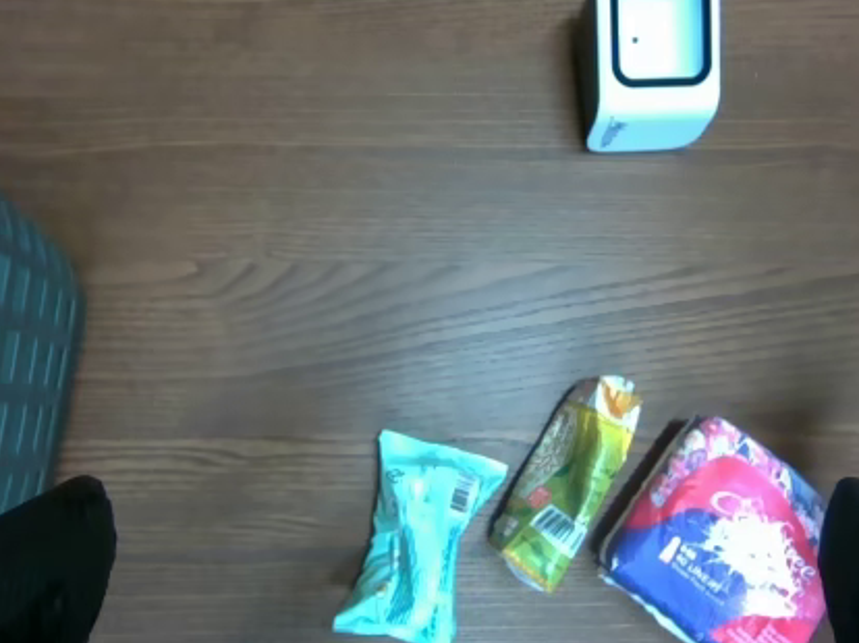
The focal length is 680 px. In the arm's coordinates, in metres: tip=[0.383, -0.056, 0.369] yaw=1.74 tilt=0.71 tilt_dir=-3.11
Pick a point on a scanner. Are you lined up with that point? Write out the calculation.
Scanner: pixel (656, 46)
Where the gripper would land if lowered vertically: (391, 460)
Gap right in the picture ~ 0.173 m
Gap up in the picture ~ 0.281 m
Picture right, in the arm's axes = (cos(yaw), sin(yaw)) = (cos(1.74), sin(1.74)) = (-0.168, 0.986)
Picture up, in the arm's axes = (-sin(yaw), cos(yaw)) = (-0.986, -0.168)
Move = gap right * picture right + gap up * picture up = 0.173 * (-0.168, 0.986) + 0.281 * (-0.986, -0.168) = (-0.306, 0.123) m
Target = tip + move = (0.383, -0.056) + (-0.306, 0.123) = (0.077, 0.067) m
Distance to move = sqrt((-0.306)**2 + 0.123**2) = 0.330 m
Lined up (within 0.02 m)? 0.330 >= 0.02, so no
